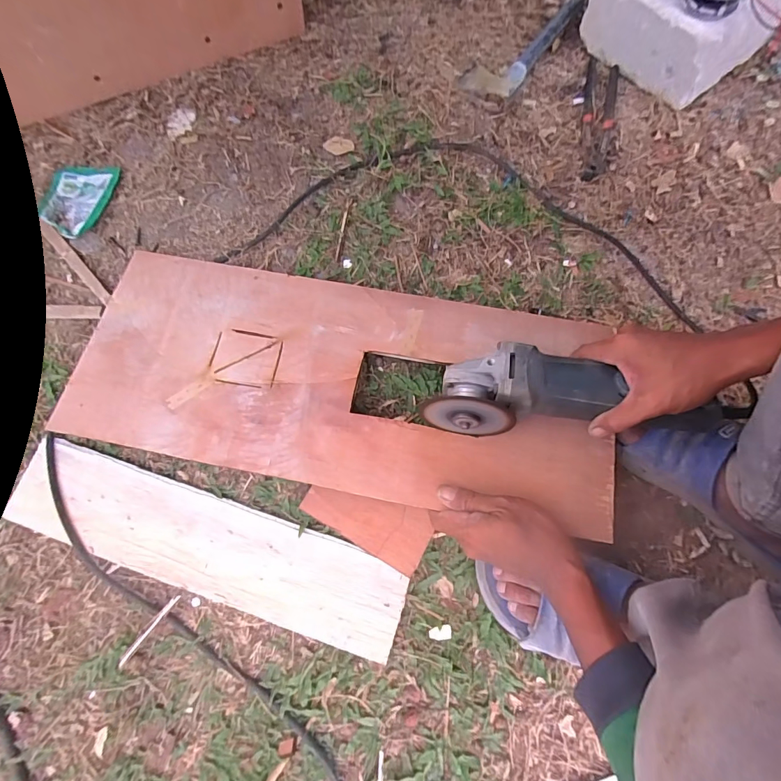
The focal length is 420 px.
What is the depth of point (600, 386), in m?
0.403
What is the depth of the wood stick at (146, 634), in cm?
44.7
